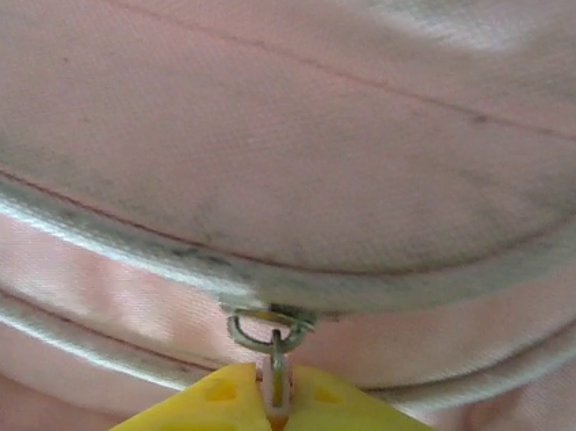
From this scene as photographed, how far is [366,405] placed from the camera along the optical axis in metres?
0.078

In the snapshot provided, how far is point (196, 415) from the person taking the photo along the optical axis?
7.4 cm

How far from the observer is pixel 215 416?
0.243 ft

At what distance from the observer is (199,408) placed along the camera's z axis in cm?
7.6

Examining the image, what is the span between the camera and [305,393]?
8.3cm

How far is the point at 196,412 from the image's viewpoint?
0.246 ft

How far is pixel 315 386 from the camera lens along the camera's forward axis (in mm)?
85
